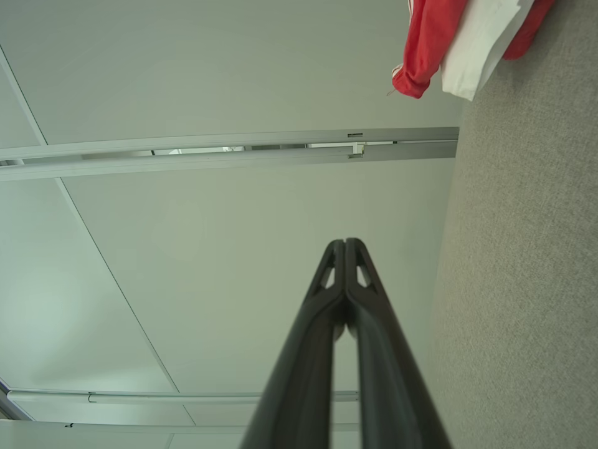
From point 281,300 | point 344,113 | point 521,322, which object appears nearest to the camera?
point 521,322

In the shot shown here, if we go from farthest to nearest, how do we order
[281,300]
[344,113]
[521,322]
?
[281,300], [344,113], [521,322]

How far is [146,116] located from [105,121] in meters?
0.063

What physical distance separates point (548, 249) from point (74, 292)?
2.431 ft

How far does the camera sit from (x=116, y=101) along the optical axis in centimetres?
43.0

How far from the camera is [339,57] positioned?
38.2cm

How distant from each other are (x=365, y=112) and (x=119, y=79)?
32.2 centimetres

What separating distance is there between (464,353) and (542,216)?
185mm

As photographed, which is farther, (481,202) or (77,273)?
(77,273)

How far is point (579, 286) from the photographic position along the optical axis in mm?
137

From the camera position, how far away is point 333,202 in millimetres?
471

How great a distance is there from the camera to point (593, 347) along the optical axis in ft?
0.430

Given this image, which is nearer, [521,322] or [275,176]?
[521,322]

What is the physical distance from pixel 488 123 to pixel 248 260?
16.55 inches

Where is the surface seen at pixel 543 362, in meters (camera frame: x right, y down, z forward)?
(0.147, 0.084, 0.168)

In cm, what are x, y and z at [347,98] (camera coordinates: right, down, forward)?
(6.4, -16.8, 40.1)

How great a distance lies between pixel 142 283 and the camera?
0.591 m

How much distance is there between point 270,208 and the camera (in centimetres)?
48.4

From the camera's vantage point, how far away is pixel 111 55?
40.6cm

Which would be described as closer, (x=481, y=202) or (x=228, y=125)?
(x=481, y=202)

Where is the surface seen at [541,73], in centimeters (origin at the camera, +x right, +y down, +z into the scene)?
(13.4, -8.4, 15.3)

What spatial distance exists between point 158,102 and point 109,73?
0.067 m

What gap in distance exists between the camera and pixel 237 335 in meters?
0.644
